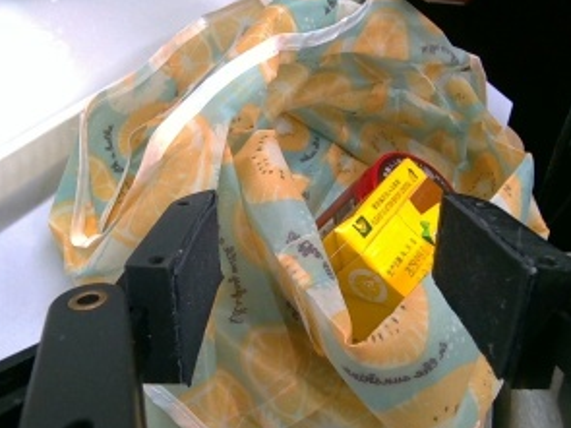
Of the yellow box at 384,237 and the surface at 339,26, nearest the camera position is the yellow box at 384,237.
Seen from the camera, the surface at 548,334 lies at a depth of 7.2 cm.
The photo places the surface at 333,78 at a depth of 28.4 cm.
The distance separating the surface at 548,334 and the yellow box at 384,237 is roughly 7.5 cm.
Of the surface at 537,305 and the surface at 459,107, the more distant from the viewpoint is the surface at 459,107.
Between the surface at 188,225 and the surface at 97,262, the object deeper in the scene is the surface at 97,262.
